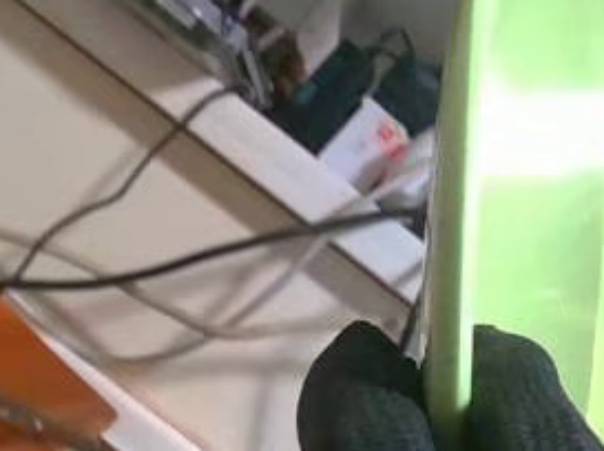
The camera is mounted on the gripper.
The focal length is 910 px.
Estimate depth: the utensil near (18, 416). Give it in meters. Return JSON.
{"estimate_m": 0.340}
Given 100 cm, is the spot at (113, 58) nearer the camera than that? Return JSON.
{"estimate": true}
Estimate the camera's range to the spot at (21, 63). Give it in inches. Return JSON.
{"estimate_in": 24.6}
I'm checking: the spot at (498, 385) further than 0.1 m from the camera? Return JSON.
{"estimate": false}
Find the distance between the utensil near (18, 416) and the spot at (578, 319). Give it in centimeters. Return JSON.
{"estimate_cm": 22.6}
